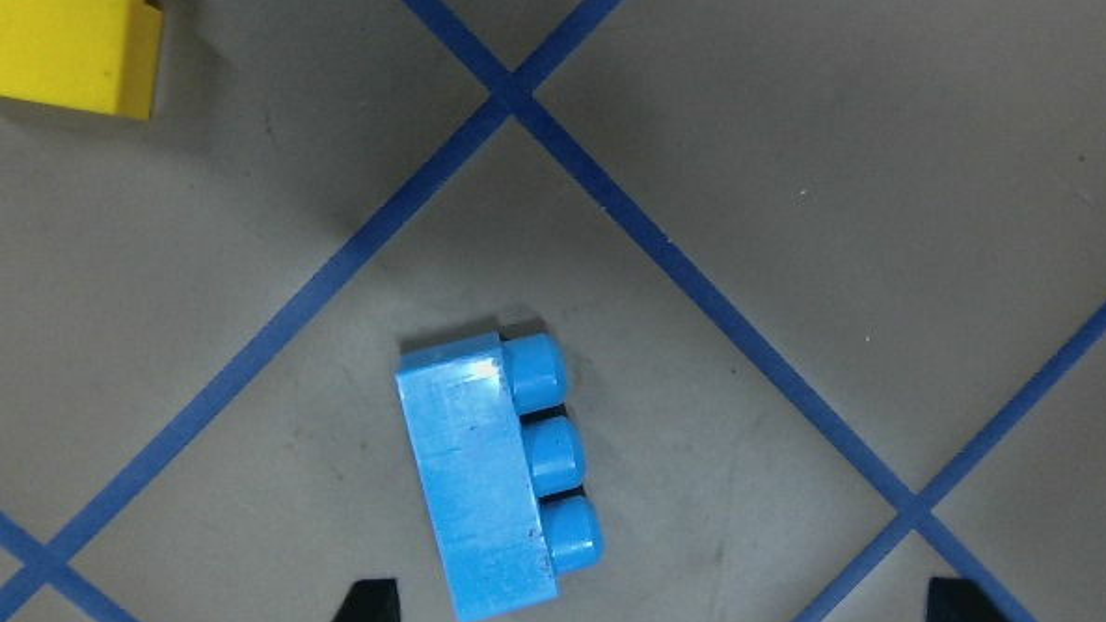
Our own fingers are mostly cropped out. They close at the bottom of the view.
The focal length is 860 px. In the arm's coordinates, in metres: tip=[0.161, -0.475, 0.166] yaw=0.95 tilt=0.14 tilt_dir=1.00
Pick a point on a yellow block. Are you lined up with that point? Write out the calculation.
Yellow block: at (80, 34)
Going straight down, the gripper lands at: (573, 389)
Gap right in the picture ≈ -0.151 m
Gap up in the picture ≈ 0.125 m
Picture right, in the arm's axes = (cos(yaw), sin(yaw)) = (cos(0.95), sin(0.95)) = (0.582, 0.813)
Picture up, in the arm's axes = (-sin(yaw), cos(yaw)) = (-0.813, 0.582)
Move = gap right · picture right + gap up · picture up = -0.151 · (0.582, 0.813) + 0.125 · (-0.813, 0.582) = (-0.190, -0.050) m
New position = tip + move = (0.161, -0.475) + (-0.190, -0.050) = (-0.029, -0.525) m
Distance to move = √((-0.190)² + (-0.050)²) = 0.196 m
Lined up (within 0.02 m)? 0.196 ≥ 0.02, so no
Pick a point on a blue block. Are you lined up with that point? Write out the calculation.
Blue block: at (490, 459)
Going straight down, the gripper lands at: (573, 389)
Gap right in the picture ≈ -0.032 m
Gap up in the picture ≈ -0.015 m
Picture right, in the arm's axes = (cos(yaw), sin(yaw)) = (cos(0.95), sin(0.95)) = (0.582, 0.813)
Picture up, in the arm's axes = (-sin(yaw), cos(yaw)) = (-0.813, 0.582)
Move = gap right · picture right + gap up · picture up = -0.032 · (0.582, 0.813) + (-0.015) · (-0.813, 0.582) = (-0.006, -0.035) m
New position = tip + move = (0.161, -0.475) + (-0.006, -0.035) = (0.155, -0.510) m
Distance to move = √((-0.006)² + (-0.035)²) = 0.036 m
Lined up (within 0.02 m)? 0.036 ≥ 0.02, so no
